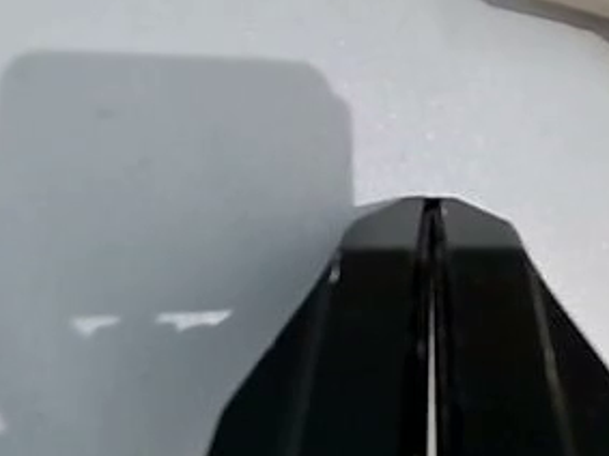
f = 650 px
Question: Identify the one closer to the camera: the surface at (x=369, y=274) or the surface at (x=160, y=224).
(A) the surface at (x=369, y=274)
(B) the surface at (x=160, y=224)
Answer: A

Question: What depth would a depth sensor at the camera report for the surface at (x=93, y=177)?
(A) 4 inches
(B) 6 inches
Answer: A

Question: Please tell me the depth of the surface at (x=287, y=5) as seen from the camera.
(A) 4 inches
(B) 2 inches
Answer: A

Question: i need the depth for the surface at (x=72, y=422)
(A) 2 inches
(B) 4 inches
(C) 6 inches
Answer: B

Question: Give me the depth of the surface at (x=259, y=168).
(A) 4 inches
(B) 2 inches
Answer: A

